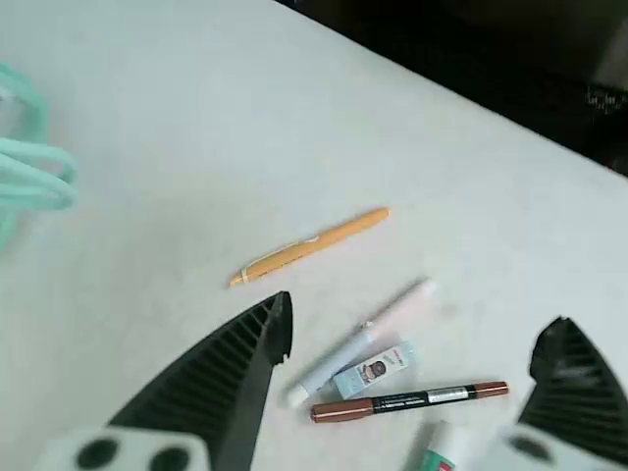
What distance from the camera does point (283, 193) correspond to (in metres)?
0.360

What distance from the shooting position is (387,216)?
1.177ft

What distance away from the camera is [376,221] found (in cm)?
35.3

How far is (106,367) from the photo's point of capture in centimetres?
29.6

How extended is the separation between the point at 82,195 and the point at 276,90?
184 mm

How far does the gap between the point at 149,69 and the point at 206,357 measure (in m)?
0.368

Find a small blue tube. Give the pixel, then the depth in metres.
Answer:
(373, 371), 0.306 metres

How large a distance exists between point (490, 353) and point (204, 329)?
0.676ft

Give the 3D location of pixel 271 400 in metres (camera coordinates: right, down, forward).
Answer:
(-0.035, 0.111, 0.298)

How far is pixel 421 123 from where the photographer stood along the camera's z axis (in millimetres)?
399

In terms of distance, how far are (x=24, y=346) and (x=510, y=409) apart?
0.335 meters

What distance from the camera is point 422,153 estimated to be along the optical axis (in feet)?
1.267

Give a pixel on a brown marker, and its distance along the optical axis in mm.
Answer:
(411, 398), 295 mm

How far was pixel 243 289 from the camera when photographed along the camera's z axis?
1.066ft

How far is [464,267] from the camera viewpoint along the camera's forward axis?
34.7cm

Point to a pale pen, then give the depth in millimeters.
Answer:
[363,339], 315 millimeters

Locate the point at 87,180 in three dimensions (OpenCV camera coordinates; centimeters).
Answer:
(-18.5, -4.4, 35.0)
